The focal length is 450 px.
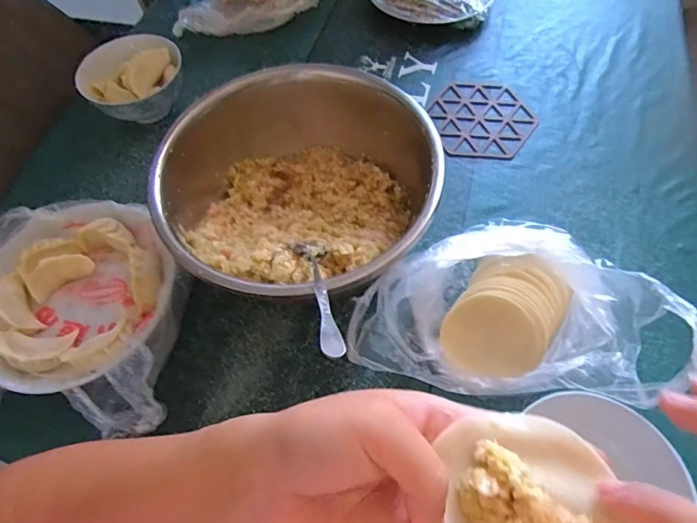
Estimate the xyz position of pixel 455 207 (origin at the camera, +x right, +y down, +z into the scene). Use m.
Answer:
(0.117, -0.060, 0.492)

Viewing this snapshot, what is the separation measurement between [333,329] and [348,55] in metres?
0.491

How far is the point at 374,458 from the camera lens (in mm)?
172

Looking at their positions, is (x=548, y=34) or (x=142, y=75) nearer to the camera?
(x=142, y=75)

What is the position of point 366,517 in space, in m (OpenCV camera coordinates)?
(0.008, 0.107, 0.188)

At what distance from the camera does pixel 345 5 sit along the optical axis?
683 millimetres

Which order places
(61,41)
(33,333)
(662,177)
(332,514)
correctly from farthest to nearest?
(61,41) → (662,177) → (33,333) → (332,514)

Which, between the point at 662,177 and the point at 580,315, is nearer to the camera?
the point at 580,315

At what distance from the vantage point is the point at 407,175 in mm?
506

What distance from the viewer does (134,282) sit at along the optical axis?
17.09 inches

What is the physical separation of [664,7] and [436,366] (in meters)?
0.645

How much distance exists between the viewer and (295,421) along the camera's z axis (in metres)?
0.187

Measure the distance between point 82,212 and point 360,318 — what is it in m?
0.328

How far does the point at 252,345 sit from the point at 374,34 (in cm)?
48.2

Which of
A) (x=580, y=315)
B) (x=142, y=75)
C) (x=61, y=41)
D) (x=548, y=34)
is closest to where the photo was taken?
(x=580, y=315)

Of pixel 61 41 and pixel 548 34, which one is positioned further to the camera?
pixel 61 41

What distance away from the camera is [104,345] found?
1.326ft

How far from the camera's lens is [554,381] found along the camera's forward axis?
1.142 ft

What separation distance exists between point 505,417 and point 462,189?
0.342m

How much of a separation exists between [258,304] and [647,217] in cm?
41.7

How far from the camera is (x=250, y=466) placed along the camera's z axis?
197 millimetres

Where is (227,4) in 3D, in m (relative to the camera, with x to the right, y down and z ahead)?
(-0.184, -0.390, 0.682)

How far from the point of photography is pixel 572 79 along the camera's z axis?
0.590m
